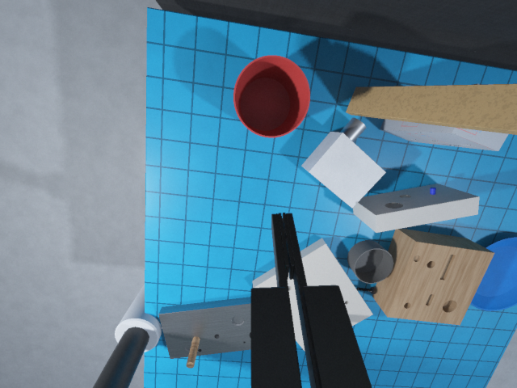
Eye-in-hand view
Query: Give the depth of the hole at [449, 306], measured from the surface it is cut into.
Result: 1.2 cm
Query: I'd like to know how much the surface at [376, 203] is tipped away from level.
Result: 90°
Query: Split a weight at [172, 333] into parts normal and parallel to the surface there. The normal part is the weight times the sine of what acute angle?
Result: 90°
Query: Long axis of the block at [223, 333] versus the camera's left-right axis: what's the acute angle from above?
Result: 6°
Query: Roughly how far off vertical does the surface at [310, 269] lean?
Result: 90°
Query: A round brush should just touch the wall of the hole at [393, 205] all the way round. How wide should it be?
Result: 2.7 cm
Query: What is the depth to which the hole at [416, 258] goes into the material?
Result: 0.3 cm
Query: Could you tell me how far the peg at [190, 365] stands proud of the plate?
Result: 5.8 cm
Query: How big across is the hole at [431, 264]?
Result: 1.5 cm
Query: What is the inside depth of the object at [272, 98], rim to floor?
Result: 11.4 cm
